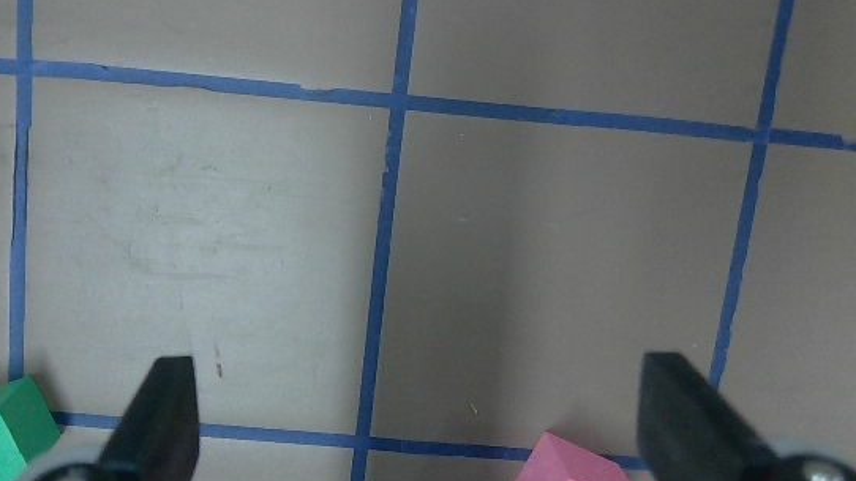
Input: Which way is the green cube from the gripper, left or right? Answer in a sentence.
Output: Measured against the claw, the green cube lies left.
Input: Figure out if the end effector must move up or down in its own image frame to point at the green cube. Answer in a sentence.
Output: For the jaws to point directly at the green cube, the camera frame direction is down.
Input: From the fingertips, how far forward (along the gripper axis) is the green cube? Answer in a sentence.
Output: Measured along the approach axis, the fingertips are short of the green cube by 26 cm.
